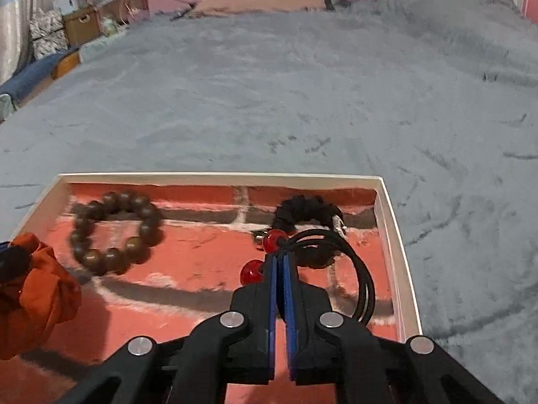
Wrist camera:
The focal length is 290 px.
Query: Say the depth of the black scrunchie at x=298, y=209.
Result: Around 23.2 centimeters
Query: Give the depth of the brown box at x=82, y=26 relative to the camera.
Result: Around 148.3 centimeters
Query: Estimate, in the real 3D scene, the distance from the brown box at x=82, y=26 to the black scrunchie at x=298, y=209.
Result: Around 220.6 centimeters
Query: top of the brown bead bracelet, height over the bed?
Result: Around 2.1 centimeters
